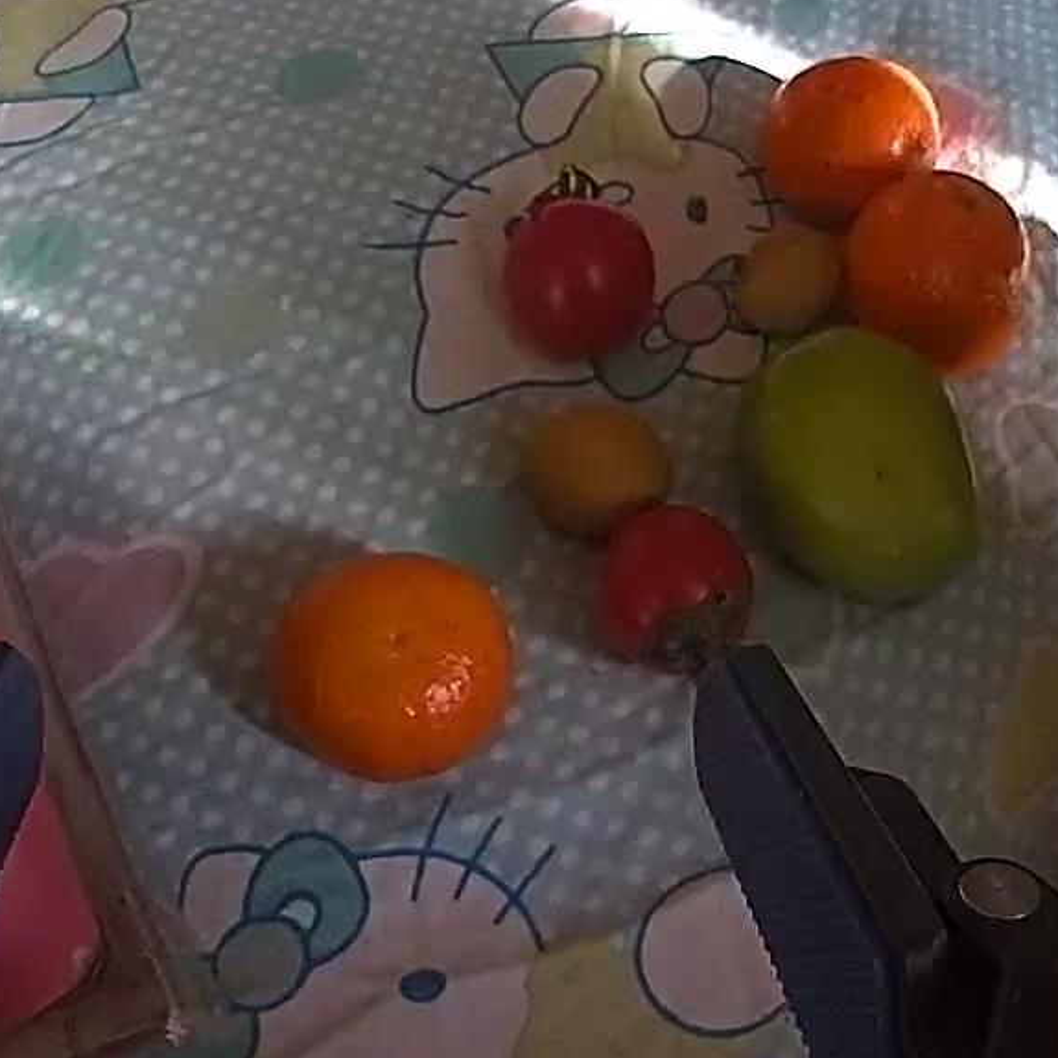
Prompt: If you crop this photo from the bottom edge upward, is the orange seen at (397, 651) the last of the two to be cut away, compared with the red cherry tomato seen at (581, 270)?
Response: no

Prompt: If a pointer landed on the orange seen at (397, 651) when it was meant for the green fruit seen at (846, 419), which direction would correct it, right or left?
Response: right

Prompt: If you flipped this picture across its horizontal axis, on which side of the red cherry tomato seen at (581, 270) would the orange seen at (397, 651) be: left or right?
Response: left

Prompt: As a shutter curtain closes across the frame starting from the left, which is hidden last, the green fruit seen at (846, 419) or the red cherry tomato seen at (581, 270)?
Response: the green fruit

